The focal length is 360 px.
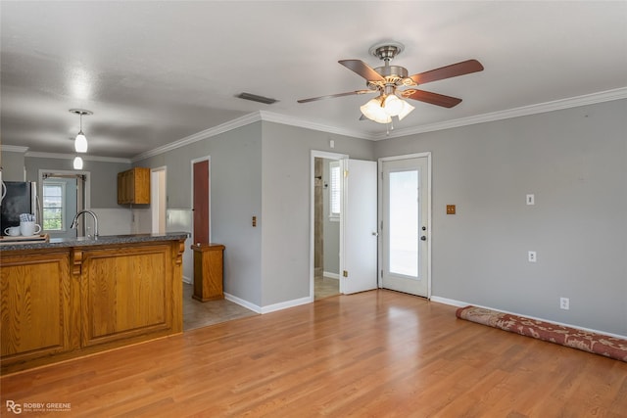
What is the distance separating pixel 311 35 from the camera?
2.42 metres

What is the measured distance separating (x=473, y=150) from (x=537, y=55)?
1.96m

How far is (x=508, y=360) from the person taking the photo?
3119 millimetres

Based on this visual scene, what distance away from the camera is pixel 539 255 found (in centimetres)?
405

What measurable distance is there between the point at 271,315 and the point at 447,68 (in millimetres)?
3332

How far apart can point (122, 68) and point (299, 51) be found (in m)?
1.49

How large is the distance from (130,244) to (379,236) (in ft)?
11.9

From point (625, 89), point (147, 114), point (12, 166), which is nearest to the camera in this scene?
point (625, 89)

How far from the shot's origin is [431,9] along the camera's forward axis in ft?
6.84

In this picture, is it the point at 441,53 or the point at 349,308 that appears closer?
the point at 441,53

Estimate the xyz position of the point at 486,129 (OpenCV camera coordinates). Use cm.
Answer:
(214, -98, 450)

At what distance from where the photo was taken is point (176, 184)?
6.42 meters

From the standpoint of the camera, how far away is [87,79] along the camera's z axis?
3.25 metres

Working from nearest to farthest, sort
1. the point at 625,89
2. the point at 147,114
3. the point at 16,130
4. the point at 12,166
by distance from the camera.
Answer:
1. the point at 625,89
2. the point at 147,114
3. the point at 16,130
4. the point at 12,166

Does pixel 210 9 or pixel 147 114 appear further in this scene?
pixel 147 114

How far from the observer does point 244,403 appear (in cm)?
244

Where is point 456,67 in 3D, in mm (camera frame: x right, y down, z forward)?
(836, -833, 2135)

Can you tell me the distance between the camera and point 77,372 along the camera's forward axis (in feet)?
9.44

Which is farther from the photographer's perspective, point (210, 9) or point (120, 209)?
point (120, 209)

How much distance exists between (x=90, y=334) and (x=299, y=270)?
96.1 inches

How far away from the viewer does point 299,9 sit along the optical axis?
2.09m

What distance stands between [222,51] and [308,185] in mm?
2472

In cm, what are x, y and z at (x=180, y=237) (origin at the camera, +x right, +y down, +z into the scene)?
(-133, 29, 365)
